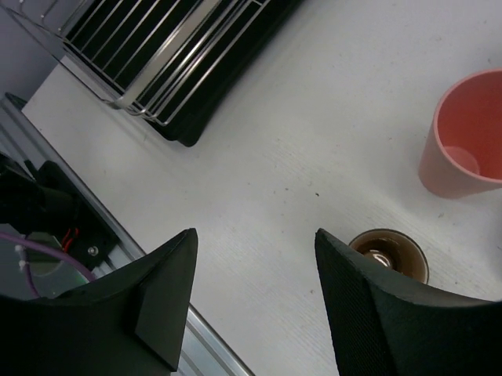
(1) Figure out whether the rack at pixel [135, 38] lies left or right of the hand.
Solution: Left
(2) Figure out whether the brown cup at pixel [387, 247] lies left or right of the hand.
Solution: Right
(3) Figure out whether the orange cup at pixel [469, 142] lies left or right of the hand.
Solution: Right
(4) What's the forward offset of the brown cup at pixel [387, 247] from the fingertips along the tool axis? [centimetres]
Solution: 7.0 cm
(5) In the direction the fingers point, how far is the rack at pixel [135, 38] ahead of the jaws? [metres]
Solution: 0.360 m
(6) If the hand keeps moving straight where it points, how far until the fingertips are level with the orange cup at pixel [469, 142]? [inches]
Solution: 6.0 in
